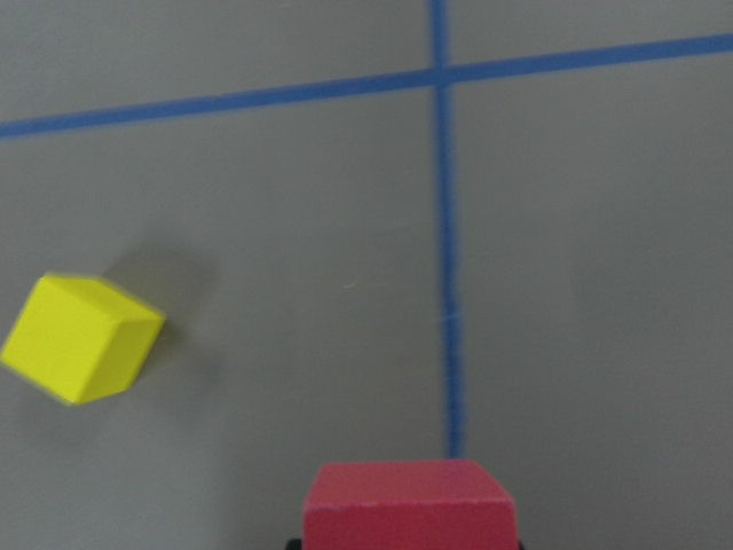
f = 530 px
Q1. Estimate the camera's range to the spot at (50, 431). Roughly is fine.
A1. 332 millimetres

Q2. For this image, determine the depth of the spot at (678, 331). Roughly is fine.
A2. 308 millimetres

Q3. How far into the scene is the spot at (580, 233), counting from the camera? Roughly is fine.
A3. 314 millimetres

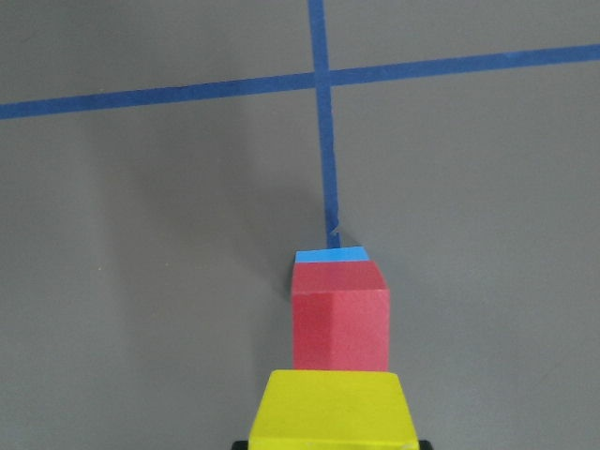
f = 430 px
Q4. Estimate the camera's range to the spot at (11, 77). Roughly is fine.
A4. 283 millimetres

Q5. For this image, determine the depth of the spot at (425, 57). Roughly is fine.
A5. 277 millimetres

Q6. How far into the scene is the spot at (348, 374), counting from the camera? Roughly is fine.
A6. 168 millimetres

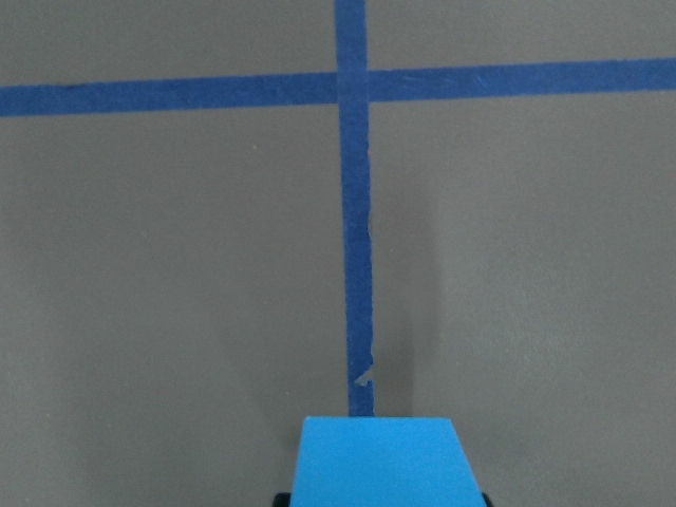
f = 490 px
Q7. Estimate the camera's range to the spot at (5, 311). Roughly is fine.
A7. 179 millimetres

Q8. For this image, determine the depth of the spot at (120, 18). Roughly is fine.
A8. 156 millimetres

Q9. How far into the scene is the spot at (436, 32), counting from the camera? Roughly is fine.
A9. 155 millimetres

